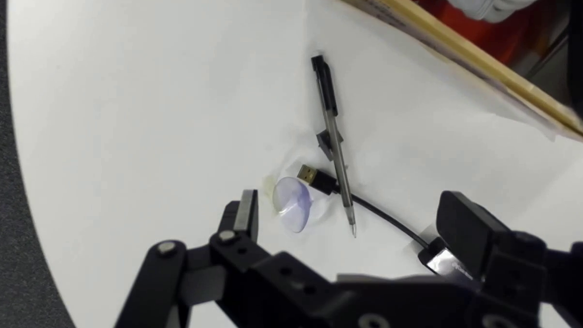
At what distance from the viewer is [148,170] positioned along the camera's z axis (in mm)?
268

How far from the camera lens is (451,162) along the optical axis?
0.27m

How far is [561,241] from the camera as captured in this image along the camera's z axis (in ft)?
0.99

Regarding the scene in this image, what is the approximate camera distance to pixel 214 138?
10.24 inches

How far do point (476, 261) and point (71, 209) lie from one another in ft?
0.98

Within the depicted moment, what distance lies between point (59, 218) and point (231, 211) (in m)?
0.23

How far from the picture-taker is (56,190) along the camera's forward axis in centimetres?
27.1

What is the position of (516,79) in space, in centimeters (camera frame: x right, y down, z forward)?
(10.3, -3.9, 15.5)

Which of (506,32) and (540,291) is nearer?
(540,291)

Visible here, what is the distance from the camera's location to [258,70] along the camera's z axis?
243 millimetres

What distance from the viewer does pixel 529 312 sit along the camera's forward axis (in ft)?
0.25

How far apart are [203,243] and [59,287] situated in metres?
0.15

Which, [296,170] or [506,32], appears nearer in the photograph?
[506,32]

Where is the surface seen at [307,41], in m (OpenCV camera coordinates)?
(0.011, -0.088, 0.238)

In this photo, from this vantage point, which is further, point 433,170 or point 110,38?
point 433,170

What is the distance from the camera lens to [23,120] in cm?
25.0

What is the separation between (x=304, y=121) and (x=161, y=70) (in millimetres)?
113

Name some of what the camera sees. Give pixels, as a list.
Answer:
- black USB cable adapter (383, 214)
- clear purplish suction cup (292, 204)
